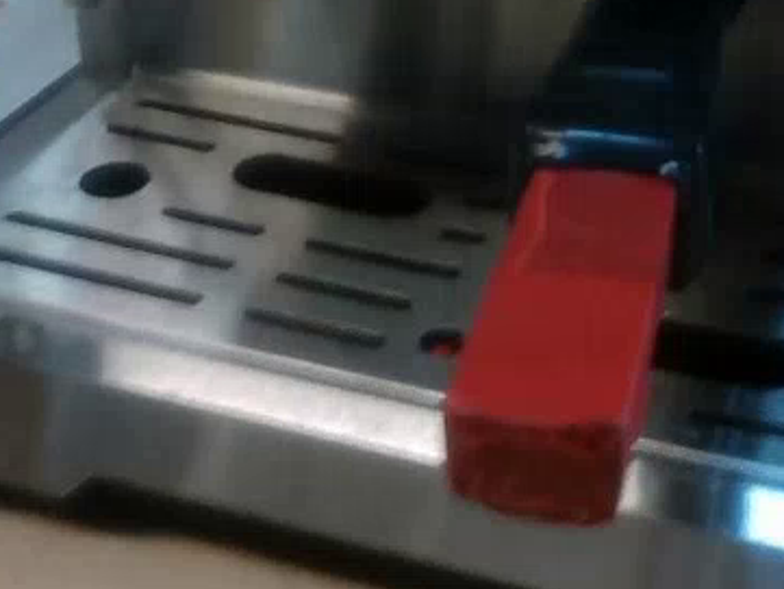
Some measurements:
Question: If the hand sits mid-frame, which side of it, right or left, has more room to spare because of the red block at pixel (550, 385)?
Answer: left

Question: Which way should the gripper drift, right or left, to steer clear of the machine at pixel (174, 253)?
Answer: right

